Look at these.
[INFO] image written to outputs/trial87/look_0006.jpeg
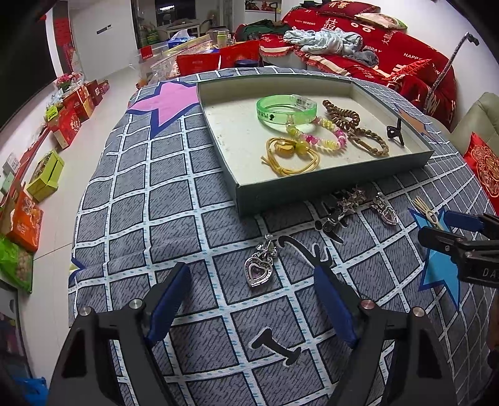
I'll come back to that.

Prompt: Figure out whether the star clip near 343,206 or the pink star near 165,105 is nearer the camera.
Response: The star clip.

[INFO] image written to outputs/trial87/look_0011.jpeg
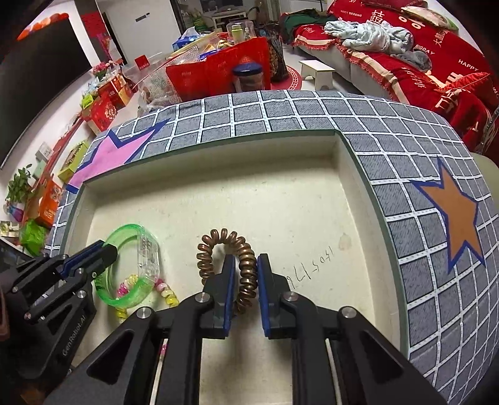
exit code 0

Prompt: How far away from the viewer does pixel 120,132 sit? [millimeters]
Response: 269 mm.

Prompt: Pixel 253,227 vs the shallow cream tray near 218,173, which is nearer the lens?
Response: Pixel 253,227.

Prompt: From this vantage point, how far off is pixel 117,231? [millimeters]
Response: 152 mm.

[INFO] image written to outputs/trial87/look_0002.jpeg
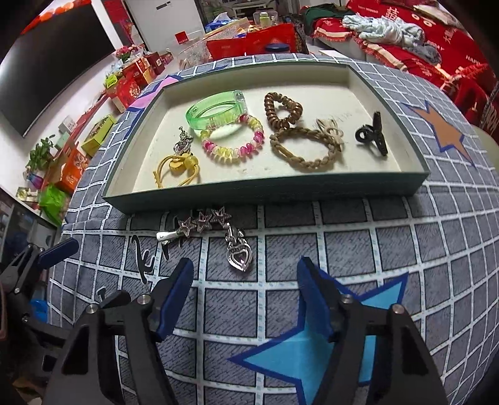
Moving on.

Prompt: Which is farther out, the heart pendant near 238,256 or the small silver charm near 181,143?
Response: The small silver charm.

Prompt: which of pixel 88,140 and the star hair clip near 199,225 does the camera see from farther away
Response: Pixel 88,140.

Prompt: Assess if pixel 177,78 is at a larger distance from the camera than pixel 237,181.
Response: Yes.

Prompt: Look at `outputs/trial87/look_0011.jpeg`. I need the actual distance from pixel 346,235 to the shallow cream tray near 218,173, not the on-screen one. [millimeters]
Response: 125 mm.

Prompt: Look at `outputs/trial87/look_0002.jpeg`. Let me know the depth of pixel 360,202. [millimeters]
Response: 133 mm.

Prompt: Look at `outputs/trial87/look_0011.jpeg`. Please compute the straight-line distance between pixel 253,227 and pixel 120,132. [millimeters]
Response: 301 mm.

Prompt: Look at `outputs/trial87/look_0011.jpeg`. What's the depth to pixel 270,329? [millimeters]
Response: 61 mm.

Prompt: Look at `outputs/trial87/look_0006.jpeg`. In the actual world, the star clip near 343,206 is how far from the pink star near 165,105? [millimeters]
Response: 292 mm.

